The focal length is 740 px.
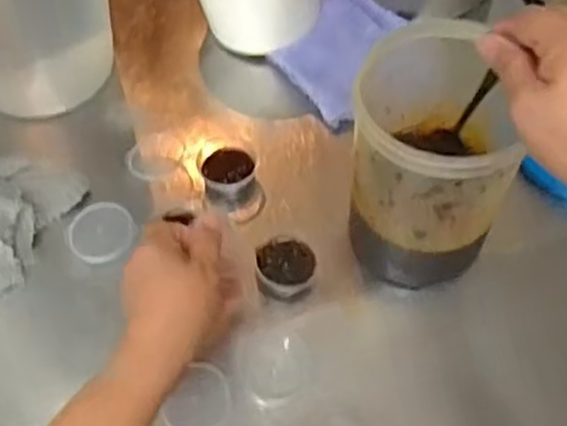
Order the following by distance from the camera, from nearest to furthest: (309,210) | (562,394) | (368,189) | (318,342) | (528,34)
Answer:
(528,34) → (368,189) → (318,342) → (309,210) → (562,394)

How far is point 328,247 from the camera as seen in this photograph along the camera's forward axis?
587 millimetres

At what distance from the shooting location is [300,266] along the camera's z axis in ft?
1.844

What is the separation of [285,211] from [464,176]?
0.637ft

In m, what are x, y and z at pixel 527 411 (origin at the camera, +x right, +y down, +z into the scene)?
(0.259, 0.211, 0.782)

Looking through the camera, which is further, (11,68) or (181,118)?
(181,118)

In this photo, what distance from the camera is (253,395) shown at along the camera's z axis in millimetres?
518

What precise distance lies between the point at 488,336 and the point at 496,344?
12mm

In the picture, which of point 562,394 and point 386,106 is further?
point 562,394

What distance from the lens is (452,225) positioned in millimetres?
487

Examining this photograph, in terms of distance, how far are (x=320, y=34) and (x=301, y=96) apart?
0.069m

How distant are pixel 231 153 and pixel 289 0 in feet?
0.503

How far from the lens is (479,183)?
45.5 cm

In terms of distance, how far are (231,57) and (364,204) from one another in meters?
0.252

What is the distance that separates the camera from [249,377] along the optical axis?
0.525 metres

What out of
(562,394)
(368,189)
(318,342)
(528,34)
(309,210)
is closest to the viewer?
(528,34)

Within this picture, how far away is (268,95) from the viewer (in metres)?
0.671

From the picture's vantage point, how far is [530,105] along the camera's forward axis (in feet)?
1.266

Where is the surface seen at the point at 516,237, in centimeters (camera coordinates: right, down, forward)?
(24.8, 2.7, 79.3)

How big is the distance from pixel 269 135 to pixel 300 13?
0.391ft

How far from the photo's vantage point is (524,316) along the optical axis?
0.790 metres

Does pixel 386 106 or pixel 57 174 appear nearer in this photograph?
pixel 386 106

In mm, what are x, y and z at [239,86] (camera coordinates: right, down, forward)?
(-40, -114, 680)
